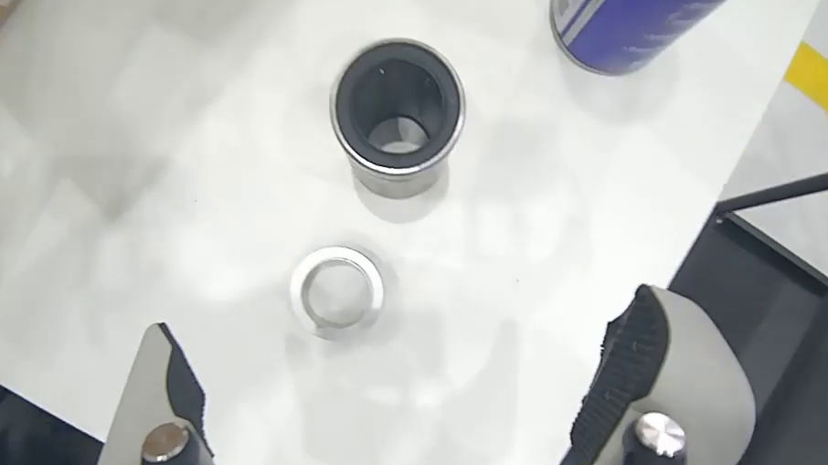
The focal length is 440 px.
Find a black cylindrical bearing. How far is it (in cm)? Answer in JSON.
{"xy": [397, 105], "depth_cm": 20.9}
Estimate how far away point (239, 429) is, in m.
0.247
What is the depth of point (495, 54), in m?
0.228
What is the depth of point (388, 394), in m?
0.246
